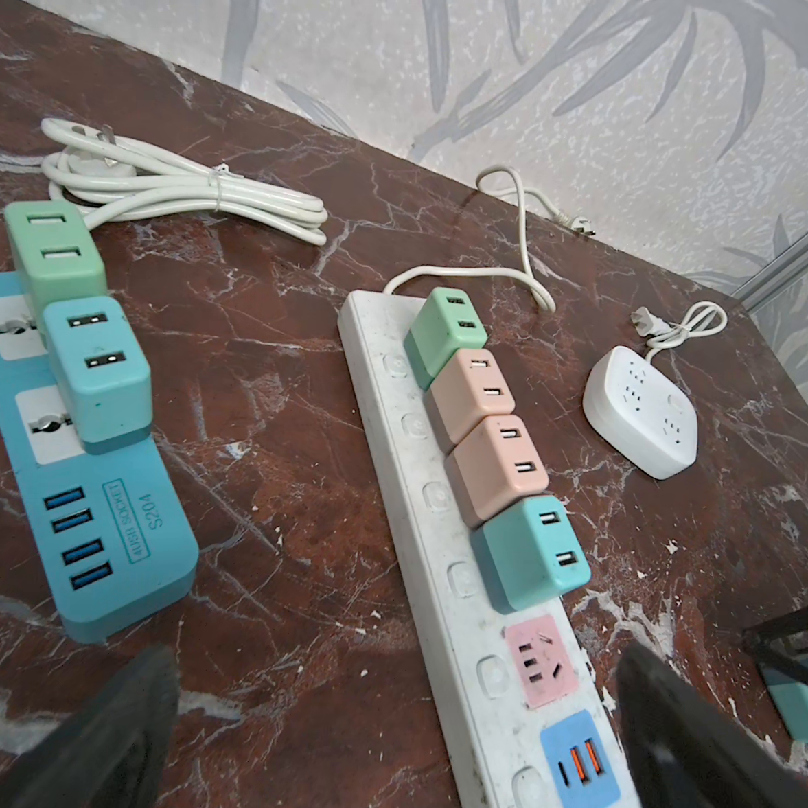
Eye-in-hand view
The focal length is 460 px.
What translation, in centimetres, carries the fingertip point onto the teal plug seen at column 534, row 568? Express it along the camera axes: x right, y down, z forward.
(6.2, 1.6, 11.4)
Output the position of the teal adapter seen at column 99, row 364 minus the position of the fingertips, along camera axes x right, y down, z forward, in centimetres.
(-10.8, -6.6, 7.5)
Measured from the gripper fingertips, where does the blue power strip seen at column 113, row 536 sit? Use centimetres and the camera axes x right, y down, z forward, and give x, y, z.
(-10.9, -0.5, 8.5)
